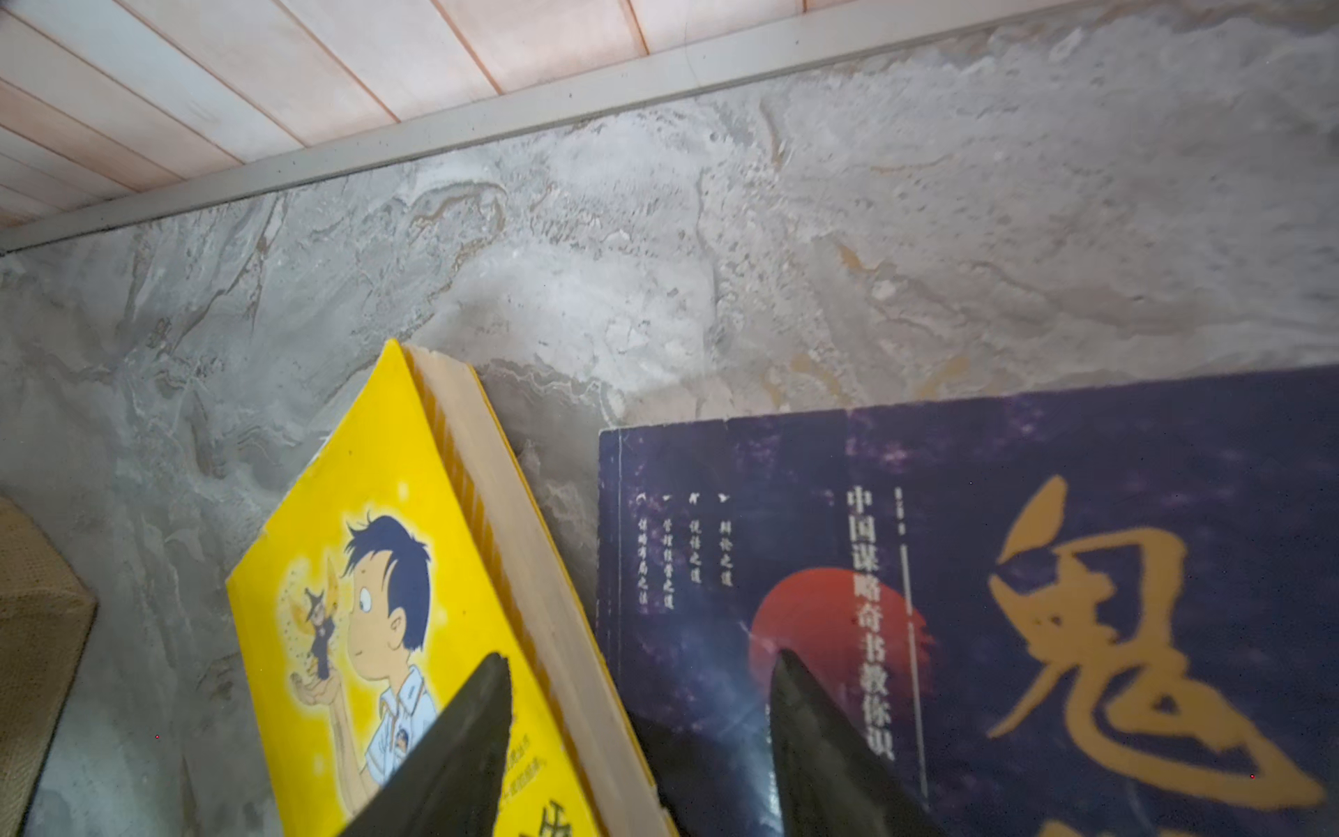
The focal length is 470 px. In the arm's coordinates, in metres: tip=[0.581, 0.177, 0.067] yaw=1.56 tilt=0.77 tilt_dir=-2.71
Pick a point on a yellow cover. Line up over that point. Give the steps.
Yellow cover: at (377, 616)
Going straight down, the gripper lands at: (683, 651)
Offset right in the image ≈ -0.095 m
Offset up in the image ≈ 0.002 m
Image right, in the arm's axes = (cos(yaw), sin(yaw)) = (cos(1.56), sin(1.56)) = (0.011, 1.000)
Image up, in the arm's axes = (-sin(yaw), cos(yaw)) = (-1.000, 0.011)
Move = offset right × image right + offset up × image up = -0.095 × (0.011, 1.000) + 0.002 × (-1.000, 0.011) = (-0.003, -0.095) m
Goal = tip + move = (0.581, 0.177) + (-0.003, -0.095) = (0.578, 0.082) m
Distance to move = √((-0.003)² + (-0.095)²) = 0.095 m
Lined up to begin with (within 0.02 m)? 0.095 ≥ 0.02, so no
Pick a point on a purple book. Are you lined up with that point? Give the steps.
Purple book: at (1015, 579)
Going straight down, the gripper lands at: (683, 651)
Offset right in the image ≈ 0.069 m
Offset up in the image ≈ 0.020 m
Image right, in the arm's axes = (cos(yaw), sin(yaw)) = (cos(1.56), sin(1.56)) = (0.011, 1.000)
Image up, in the arm's axes = (-sin(yaw), cos(yaw)) = (-1.000, 0.011)
Move = offset right × image right + offset up × image up = 0.069 × (0.011, 1.000) + 0.020 × (-1.000, 0.011) = (-0.019, 0.069) m
Goal = tip + move = (0.581, 0.177) + (-0.019, 0.069) = (0.562, 0.246) m
Distance to move = √((-0.019)² + 0.069²) = 0.072 m
Lined up (within 0.02 m)? 0.072 ≥ 0.02, so no
